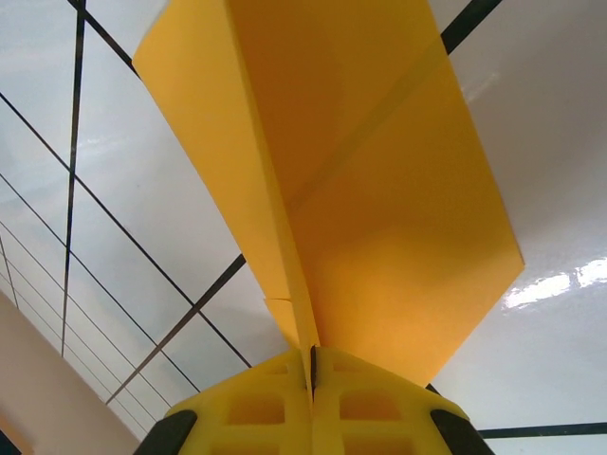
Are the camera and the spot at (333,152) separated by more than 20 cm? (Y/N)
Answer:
N
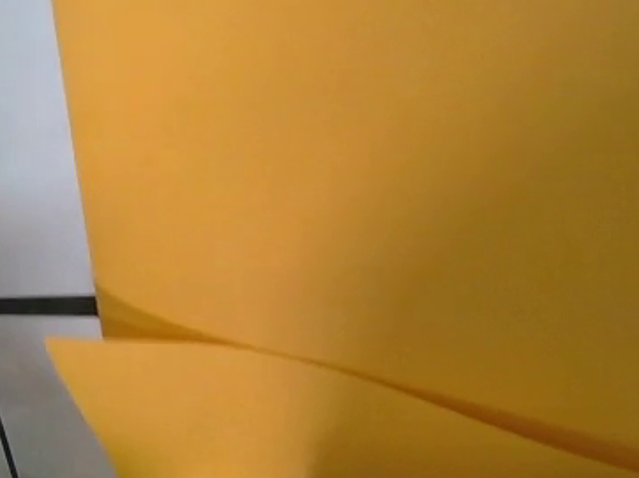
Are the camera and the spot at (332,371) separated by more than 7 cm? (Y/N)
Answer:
Y
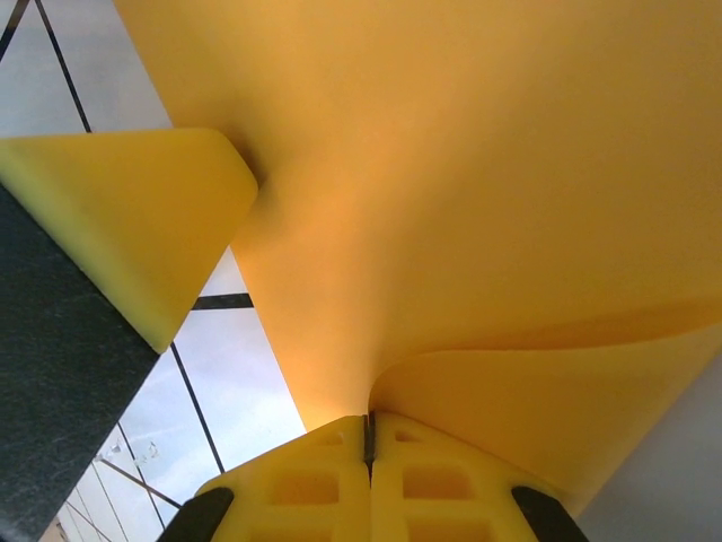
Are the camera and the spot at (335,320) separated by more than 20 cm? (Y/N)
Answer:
N
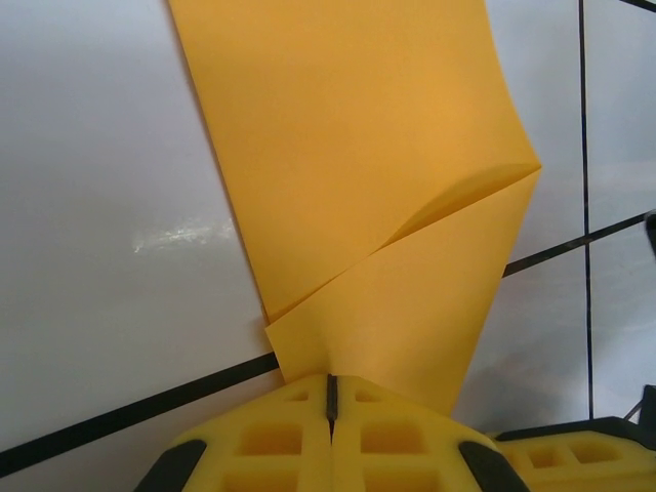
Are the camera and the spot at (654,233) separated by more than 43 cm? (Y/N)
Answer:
N
